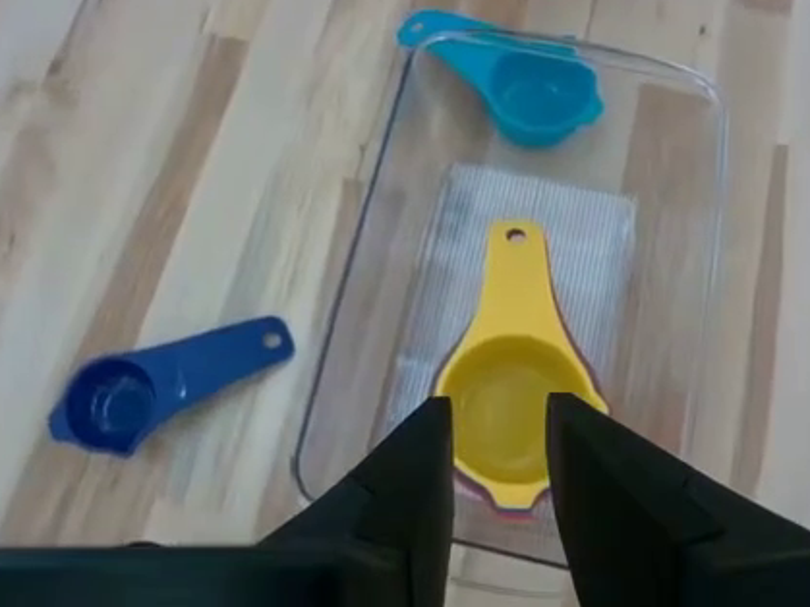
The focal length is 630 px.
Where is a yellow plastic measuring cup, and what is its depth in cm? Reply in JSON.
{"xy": [515, 362], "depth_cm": 31.9}
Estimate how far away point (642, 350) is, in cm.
37.1
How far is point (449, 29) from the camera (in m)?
0.397
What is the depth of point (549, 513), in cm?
34.8
